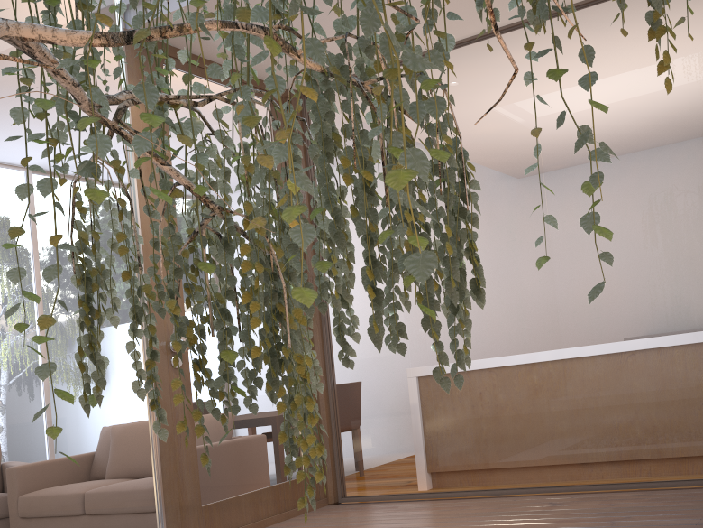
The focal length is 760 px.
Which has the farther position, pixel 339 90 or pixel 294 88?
pixel 294 88

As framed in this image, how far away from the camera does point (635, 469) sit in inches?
135

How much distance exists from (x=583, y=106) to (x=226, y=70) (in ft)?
8.21

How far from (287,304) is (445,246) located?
421 mm

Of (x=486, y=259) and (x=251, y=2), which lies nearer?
(x=251, y=2)

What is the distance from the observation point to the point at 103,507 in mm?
3486

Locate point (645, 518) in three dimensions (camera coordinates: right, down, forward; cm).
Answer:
(117, 102, 282)

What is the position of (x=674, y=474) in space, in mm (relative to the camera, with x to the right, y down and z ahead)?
(1521, 999, 3319)

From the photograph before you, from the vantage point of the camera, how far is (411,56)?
19.0 inches

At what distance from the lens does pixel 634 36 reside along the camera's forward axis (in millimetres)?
3600

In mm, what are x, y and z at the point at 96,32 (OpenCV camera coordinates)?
(-312, -288, 1097)

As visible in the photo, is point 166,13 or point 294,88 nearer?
point 166,13

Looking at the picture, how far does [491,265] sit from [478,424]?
0.86 metres

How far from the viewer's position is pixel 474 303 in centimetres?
406

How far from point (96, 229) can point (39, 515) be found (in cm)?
120

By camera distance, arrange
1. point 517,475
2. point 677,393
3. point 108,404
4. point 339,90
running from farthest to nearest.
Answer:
point 517,475 → point 108,404 → point 677,393 → point 339,90

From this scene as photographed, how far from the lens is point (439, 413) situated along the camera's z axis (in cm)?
415

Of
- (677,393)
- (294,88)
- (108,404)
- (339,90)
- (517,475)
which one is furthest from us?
(294,88)

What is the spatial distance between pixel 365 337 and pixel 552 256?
1.25 metres

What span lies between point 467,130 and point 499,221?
0.54 m

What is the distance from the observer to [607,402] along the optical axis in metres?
3.55

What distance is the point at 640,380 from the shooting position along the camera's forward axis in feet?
11.3

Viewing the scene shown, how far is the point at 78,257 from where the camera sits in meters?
1.59
